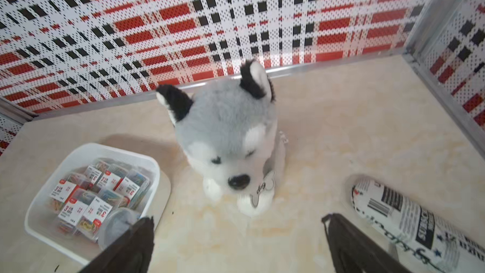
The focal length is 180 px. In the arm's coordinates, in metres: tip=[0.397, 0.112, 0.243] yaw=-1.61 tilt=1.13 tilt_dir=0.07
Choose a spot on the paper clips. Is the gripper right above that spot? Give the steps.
Paper clips: at (90, 192)
Spot straight below the gripper: (273, 262)
Error right in the image ≈ -0.346 m
Error up in the image ≈ 0.106 m
Image right, in the arm's axes = (cos(yaw), sin(yaw)) = (cos(-1.61), sin(-1.61)) = (-0.039, -0.999)
Image up, in the arm's axes = (-sin(yaw), cos(yaw)) = (0.999, -0.039)
Move = error right × image right + error up × image up = -0.346 × (-0.039, -0.999) + 0.106 × (0.999, -0.039) = (0.119, 0.342) m
Target = tip + move = (0.397, 0.112) + (0.119, 0.342) = (0.516, 0.454) m
Length of the move = √(0.119² + 0.342²) = 0.362 m
Lined up (within 0.02 m)? 0.362 ≥ 0.02, so no
